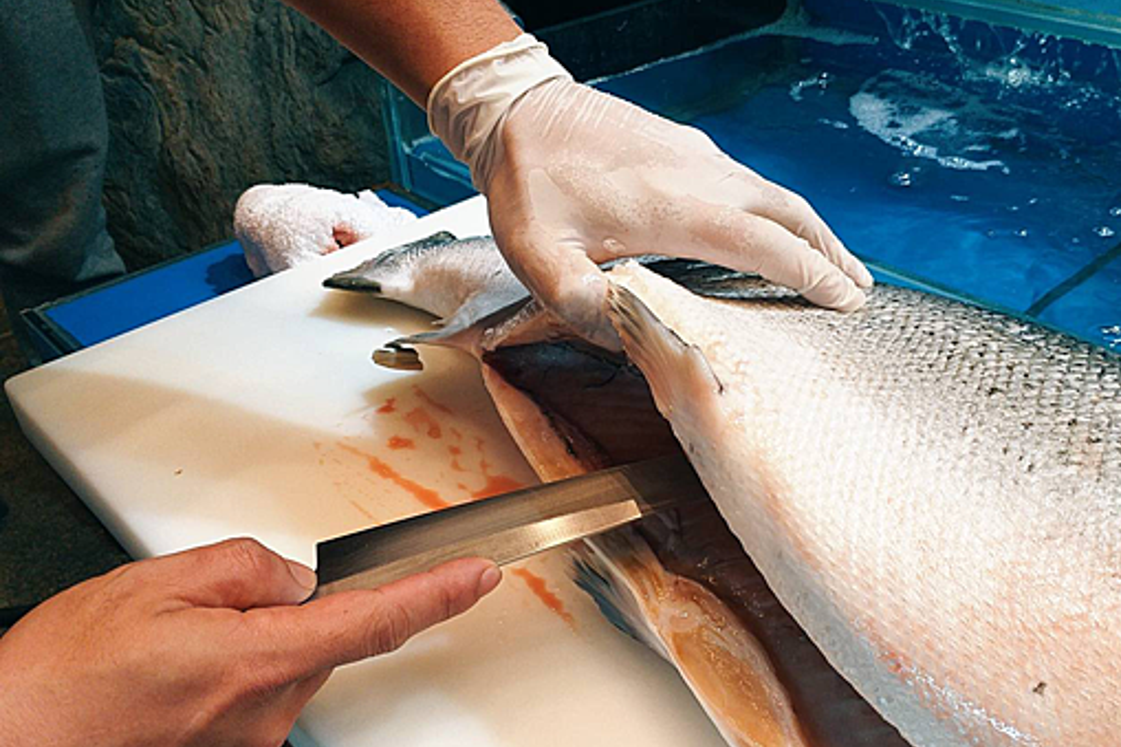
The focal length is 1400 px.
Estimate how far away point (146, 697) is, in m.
0.48
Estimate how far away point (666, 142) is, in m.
0.65
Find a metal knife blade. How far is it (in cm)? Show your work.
Pixel: (507, 525)
Edge pixels: (318, 569), (697, 477)
Size in pixels = sqrt((697 - 318)^2 + (569 - 477)^2) = 390 px
Physical size: about 15.0 cm
Depth = focal length * physical size / size in pixels = 1400 * 15.0 / 390 = 53.8 cm
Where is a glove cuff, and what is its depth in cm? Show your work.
Pixel: (487, 100)
Edge pixels: (445, 146), (536, 40)
Size in pixels = sqrt((536 - 445)^2 + (146 - 40)^2) = 140 px
Physical size: about 6.7 cm
Depth = focal length * physical size / size in pixels = 1400 * 6.7 / 140 = 67.0 cm
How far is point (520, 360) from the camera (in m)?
0.67
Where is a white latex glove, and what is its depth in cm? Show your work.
Pixel: (617, 190)
Edge pixels: (428, 111), (860, 291)
Size in pixels = sqrt((860 - 428)^2 + (291 - 111)^2) = 468 px
Physical size: about 21.4 cm
Depth = focal length * physical size / size in pixels = 1400 * 21.4 / 468 = 64.0 cm
